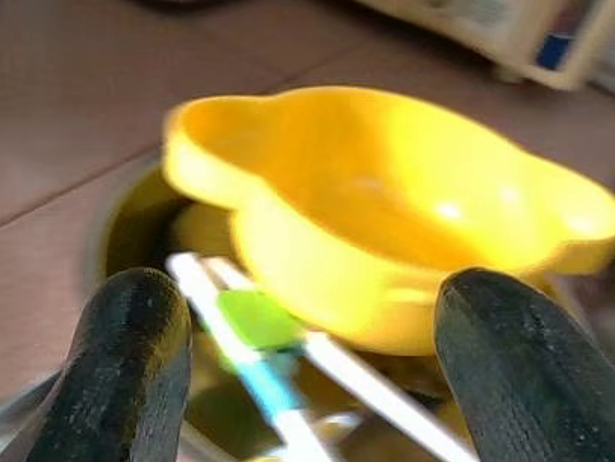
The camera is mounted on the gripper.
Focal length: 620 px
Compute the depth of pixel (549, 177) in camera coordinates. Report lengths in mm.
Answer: 223 millimeters, roughly.
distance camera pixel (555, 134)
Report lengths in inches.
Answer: About 15.3 inches from the camera.
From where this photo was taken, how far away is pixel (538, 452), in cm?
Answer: About 6.9 centimeters.
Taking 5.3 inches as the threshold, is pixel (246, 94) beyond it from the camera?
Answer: yes
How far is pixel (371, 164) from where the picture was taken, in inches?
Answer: Approximately 9.7 inches.
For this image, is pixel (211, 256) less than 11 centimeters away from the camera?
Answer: no
